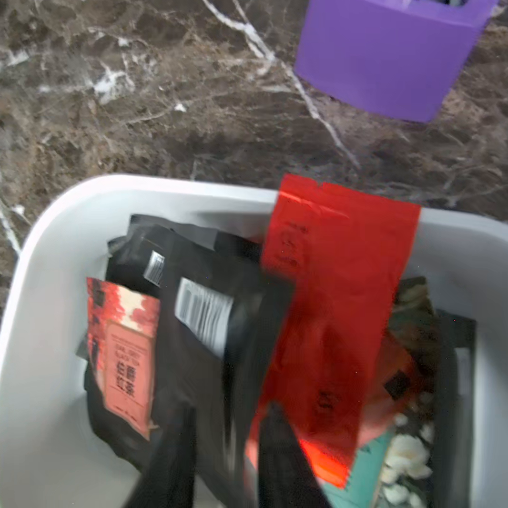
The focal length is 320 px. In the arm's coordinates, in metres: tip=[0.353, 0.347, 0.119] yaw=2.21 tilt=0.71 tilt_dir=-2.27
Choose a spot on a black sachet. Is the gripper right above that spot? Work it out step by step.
Black sachet: at (216, 333)
Where the gripper would land: (236, 392)
Error right in the picture ≈ -0.008 m
Error up in the picture ≈ 0.019 m
Picture right, in the arm's axes = (cos(yaw), sin(yaw)) = (cos(2.21), sin(2.21)) = (-0.597, 0.803)
Picture up, in the arm's axes = (-sin(yaw), cos(yaw)) = (-0.803, -0.597)
Move = error right × picture right + error up × picture up = -0.008 × (-0.597, 0.803) + 0.019 × (-0.803, -0.597) = (-0.010, -0.018) m
New position = tip + move = (0.353, 0.347) + (-0.010, -0.018) = (0.343, 0.329) m
Length of the move = √((-0.010)² + (-0.018)²) = 0.021 m
Lined up (within 0.02 m)? 0.021 ≥ 0.02, so no
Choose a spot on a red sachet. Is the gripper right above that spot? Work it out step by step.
Red sachet: at (339, 282)
Where the gripper would land: (236, 392)
Error right in the picture ≈ 0.040 m
Error up in the picture ≈ 0.037 m
Picture right, in the arm's axes = (cos(yaw), sin(yaw)) = (cos(2.21), sin(2.21)) = (-0.597, 0.803)
Picture up, in the arm's axes = (-sin(yaw), cos(yaw)) = (-0.803, -0.597)
Move = error right × picture right + error up × picture up = 0.040 × (-0.597, 0.803) + 0.037 × (-0.803, -0.597) = (-0.054, 0.010) m
New position = tip + move = (0.353, 0.347) + (-0.054, 0.010) = (0.299, 0.357) m
Length of the move = √((-0.054)² + 0.010²) = 0.055 m
Lined up (within 0.02 m)? 0.055 ≥ 0.02, so no
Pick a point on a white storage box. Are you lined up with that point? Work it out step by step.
White storage box: at (48, 252)
Where the gripper would land: (236, 392)
Error right in the picture ≈ -0.100 m
Error up in the picture ≈ 0.053 m
Picture right, in the arm's axes = (cos(yaw), sin(yaw)) = (cos(2.21), sin(2.21)) = (-0.597, 0.803)
Picture up, in the arm's axes = (-sin(yaw), cos(yaw)) = (-0.803, -0.597)
Move = error right × picture right + error up × picture up = -0.100 × (-0.597, 0.803) + 0.053 × (-0.803, -0.597) = (0.017, -0.112) m
New position = tip + move = (0.353, 0.347) + (0.017, -0.112) = (0.370, 0.235) m
Length of the move = √(0.017² + (-0.112)²) = 0.113 m
Lined up (within 0.02 m)? 0.113 ≥ 0.02, so no
